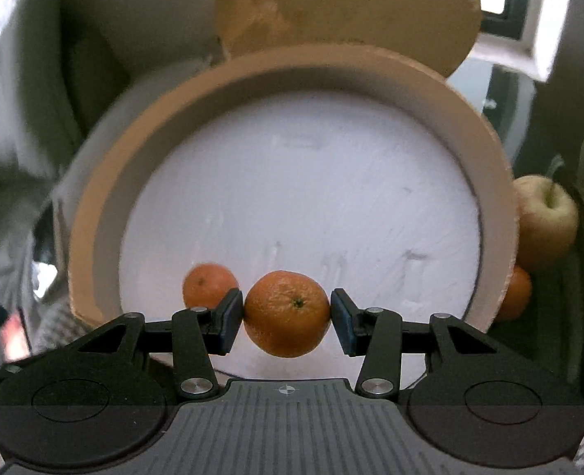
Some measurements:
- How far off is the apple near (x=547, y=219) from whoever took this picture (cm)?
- Approx. 16.0 cm.
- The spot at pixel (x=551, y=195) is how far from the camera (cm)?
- Approx. 16.7 cm.
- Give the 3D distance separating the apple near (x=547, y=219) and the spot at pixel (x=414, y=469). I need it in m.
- Approx. 0.208 m.
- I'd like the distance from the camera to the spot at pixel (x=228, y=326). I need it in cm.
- Approx. 10.2 cm.
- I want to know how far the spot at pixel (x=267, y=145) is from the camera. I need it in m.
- Approx. 0.283 m.
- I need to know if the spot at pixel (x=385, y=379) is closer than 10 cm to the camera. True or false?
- True.
